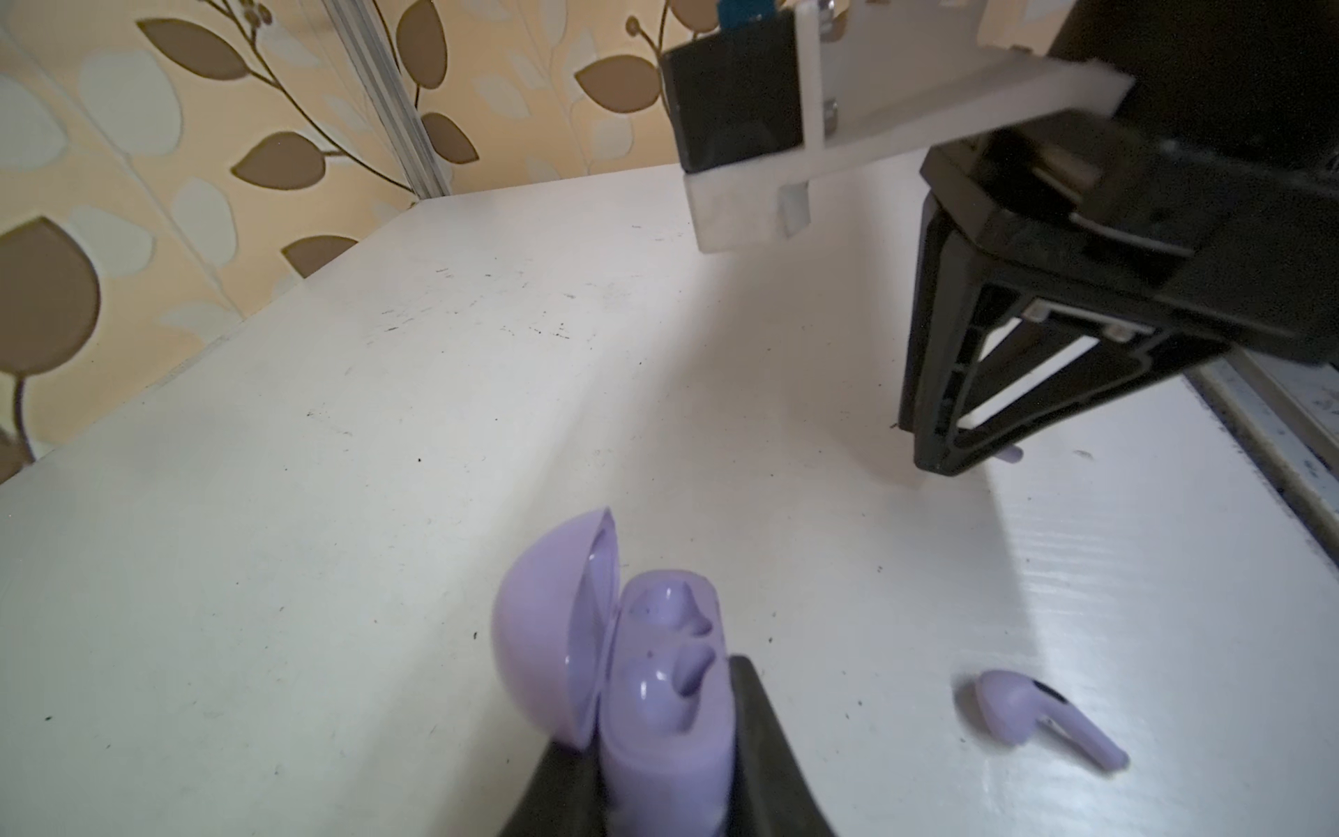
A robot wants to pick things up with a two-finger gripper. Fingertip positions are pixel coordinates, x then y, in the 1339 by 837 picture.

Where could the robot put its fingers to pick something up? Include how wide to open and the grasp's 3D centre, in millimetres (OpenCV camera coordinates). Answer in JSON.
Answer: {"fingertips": [[999, 646], [1050, 797]], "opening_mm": 34, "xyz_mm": [96, 76, 127]}

